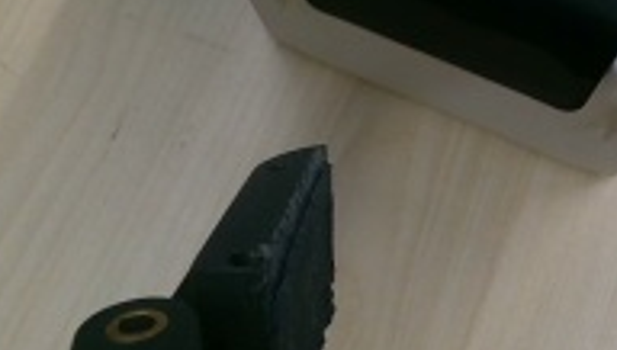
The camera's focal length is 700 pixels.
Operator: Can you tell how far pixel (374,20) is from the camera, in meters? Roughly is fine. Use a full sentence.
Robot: The depth of pixel (374,20) is 0.15 m.
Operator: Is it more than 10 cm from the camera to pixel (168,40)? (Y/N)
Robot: Y
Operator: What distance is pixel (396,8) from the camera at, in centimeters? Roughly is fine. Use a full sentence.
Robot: From the viewpoint of this photo, pixel (396,8) is 14 cm away.
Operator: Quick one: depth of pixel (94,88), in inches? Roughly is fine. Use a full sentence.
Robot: Relative to the camera, pixel (94,88) sits at a depth of 12 in.
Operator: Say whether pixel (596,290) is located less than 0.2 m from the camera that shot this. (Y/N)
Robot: N
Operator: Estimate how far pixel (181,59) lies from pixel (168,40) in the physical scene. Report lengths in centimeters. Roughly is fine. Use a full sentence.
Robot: The segment joining pixel (168,40) and pixel (181,59) has a length of 1 cm.
